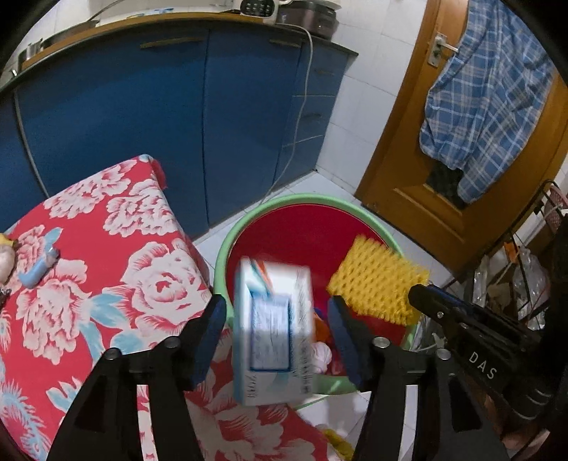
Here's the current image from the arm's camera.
Relative to the camera, point (371, 233) sits at a depth of 298 millimeters.
Point (303, 174) lies at roughly 1221 millimeters from the camera.
Of point (463, 221) and point (225, 98), the one nearer the lens is point (225, 98).
